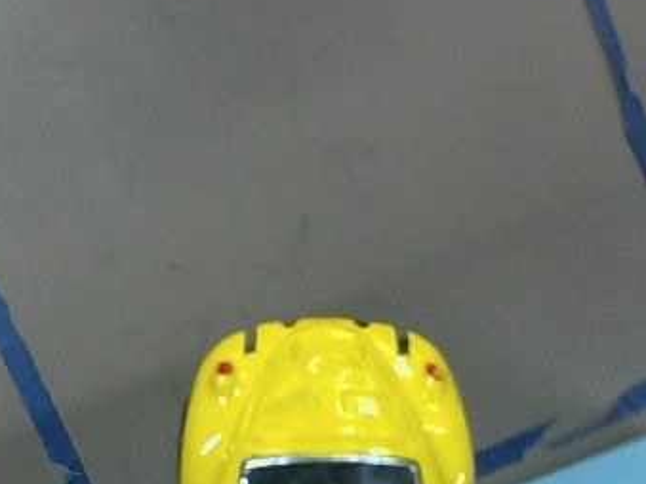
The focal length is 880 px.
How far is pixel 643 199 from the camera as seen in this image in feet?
1.074

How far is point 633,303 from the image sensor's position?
329 millimetres

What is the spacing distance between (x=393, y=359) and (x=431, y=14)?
0.205 meters

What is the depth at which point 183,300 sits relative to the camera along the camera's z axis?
316mm

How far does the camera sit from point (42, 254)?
0.312 m

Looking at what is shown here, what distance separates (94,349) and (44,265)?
0.035 metres

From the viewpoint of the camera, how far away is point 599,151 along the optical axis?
0.325 meters

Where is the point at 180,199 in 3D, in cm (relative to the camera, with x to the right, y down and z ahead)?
(-5.1, -1.5, 31.5)

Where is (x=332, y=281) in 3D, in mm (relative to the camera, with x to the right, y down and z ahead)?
(3, 14, 320)

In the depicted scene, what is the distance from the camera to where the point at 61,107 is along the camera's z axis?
1.017 feet

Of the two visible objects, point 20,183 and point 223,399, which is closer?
point 223,399

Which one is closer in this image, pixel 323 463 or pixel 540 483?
pixel 323 463

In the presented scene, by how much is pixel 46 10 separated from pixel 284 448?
9.17 inches

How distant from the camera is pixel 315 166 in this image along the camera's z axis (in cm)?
31.8

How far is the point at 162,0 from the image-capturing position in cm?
31.1

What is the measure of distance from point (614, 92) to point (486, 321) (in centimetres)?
9.3

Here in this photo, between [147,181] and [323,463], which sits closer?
[323,463]

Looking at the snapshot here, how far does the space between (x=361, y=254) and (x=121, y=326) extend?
91 millimetres

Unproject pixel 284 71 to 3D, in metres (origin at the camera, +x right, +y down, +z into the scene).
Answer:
(-0.014, -0.060, 0.315)

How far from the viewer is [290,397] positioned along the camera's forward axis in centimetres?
13.1

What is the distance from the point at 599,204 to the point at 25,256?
0.680ft
